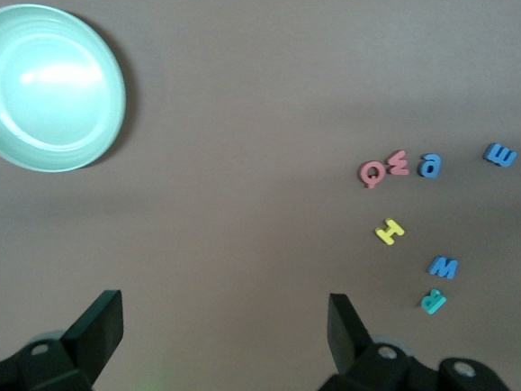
Which side of the photo is the pink Q-shaped letter seen at (368, 178) on, right or left?
=> right
Moving the pale green plate seen at (42, 91) away from the photo's centre by pulling: which side is the puller on, left or right?
=> left
Which border of the image, left or right, is farther from the pink Q-shaped letter seen at (368, 178)?
=> left
Between saying the pale green plate seen at (42, 91) is on the photo's right and saying it is on the photo's left, which is accurate, the first or the second?
=> the second
